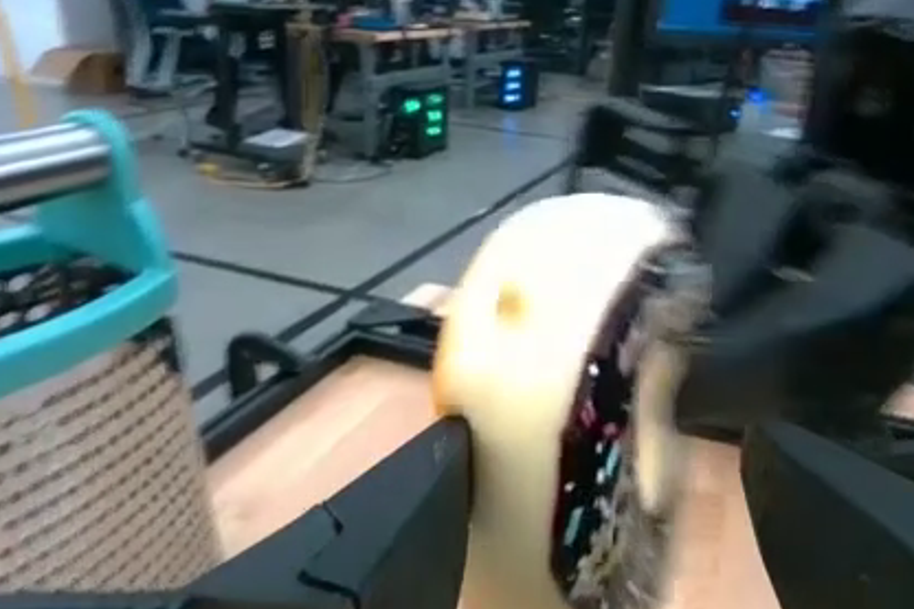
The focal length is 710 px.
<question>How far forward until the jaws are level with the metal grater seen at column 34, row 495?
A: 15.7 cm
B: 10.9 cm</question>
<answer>B</answer>
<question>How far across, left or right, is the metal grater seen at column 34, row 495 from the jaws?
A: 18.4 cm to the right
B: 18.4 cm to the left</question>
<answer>B</answer>
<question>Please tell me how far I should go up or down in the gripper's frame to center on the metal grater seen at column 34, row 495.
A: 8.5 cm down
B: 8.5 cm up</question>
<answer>A</answer>
